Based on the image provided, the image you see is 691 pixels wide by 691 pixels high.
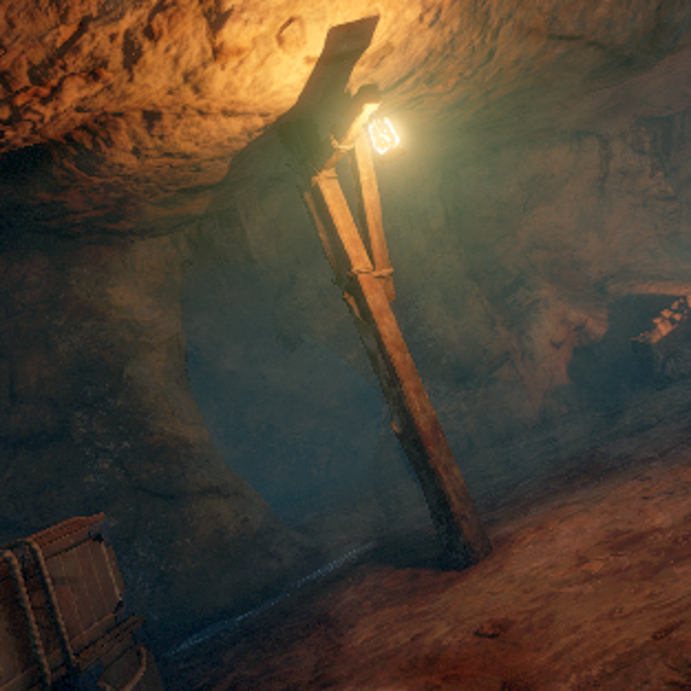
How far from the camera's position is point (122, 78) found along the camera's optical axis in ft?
16.1

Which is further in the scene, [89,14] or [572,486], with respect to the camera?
[572,486]

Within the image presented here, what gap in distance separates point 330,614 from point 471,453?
6314mm

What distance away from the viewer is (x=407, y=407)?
6.80 metres

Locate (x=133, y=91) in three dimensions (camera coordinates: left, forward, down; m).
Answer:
(1.59, 5.16, -1.93)

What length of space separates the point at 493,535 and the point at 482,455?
5124 millimetres

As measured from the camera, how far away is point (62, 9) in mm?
4240

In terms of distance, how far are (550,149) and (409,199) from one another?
3471mm

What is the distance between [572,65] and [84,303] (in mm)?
7107

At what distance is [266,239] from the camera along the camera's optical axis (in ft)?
36.9

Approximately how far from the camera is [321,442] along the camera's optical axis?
20.8m

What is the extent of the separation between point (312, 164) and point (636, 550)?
4.40m

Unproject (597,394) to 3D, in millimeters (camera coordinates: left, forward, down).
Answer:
(-4797, 13521, 849)

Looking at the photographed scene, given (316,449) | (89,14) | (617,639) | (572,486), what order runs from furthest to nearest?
(316,449), (572,486), (89,14), (617,639)

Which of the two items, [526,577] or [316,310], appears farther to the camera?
[316,310]

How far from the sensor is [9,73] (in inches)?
177

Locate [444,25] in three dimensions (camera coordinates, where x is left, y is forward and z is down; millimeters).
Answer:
(-1023, 6873, -3299)

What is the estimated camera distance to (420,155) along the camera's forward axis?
11.6 metres

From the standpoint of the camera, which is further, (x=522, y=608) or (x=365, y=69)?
(x=365, y=69)

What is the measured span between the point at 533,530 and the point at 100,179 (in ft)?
17.3

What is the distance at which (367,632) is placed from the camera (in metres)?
6.15

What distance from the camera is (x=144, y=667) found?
5.94 metres

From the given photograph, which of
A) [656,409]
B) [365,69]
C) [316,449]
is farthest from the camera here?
[316,449]
